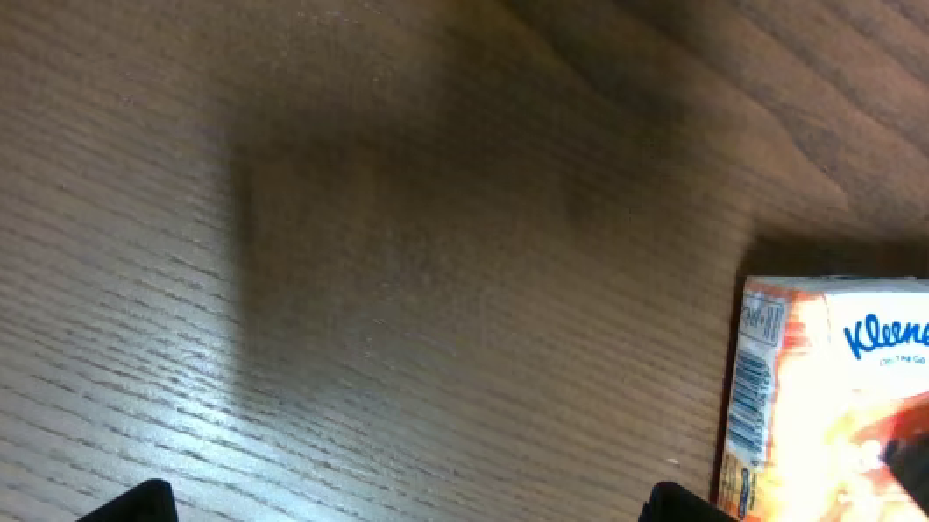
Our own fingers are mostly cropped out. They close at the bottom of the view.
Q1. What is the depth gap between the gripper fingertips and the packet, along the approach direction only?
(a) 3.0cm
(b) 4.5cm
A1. (b)

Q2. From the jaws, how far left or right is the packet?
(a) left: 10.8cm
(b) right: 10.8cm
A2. (b)

